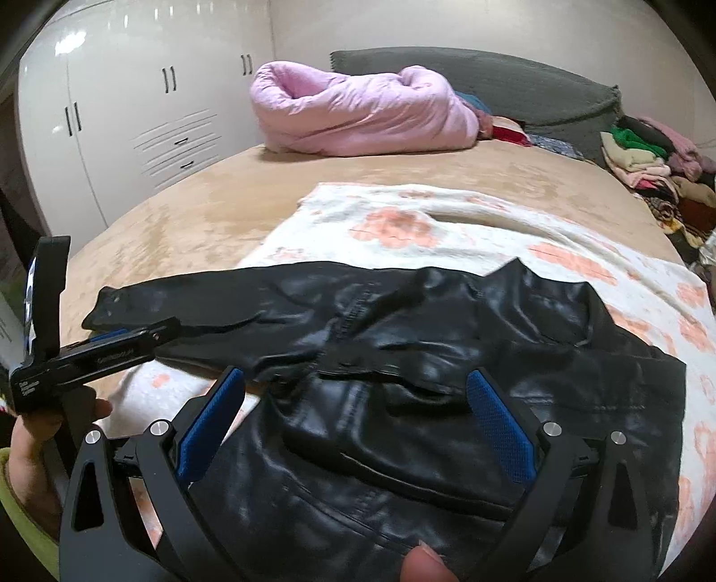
* **direct distance the tan bed cover at [179, 211]–the surface at [127, 224]:** 26 centimeters.
* **depth of the rolled pink quilt at [358, 112]:** 75 centimeters.
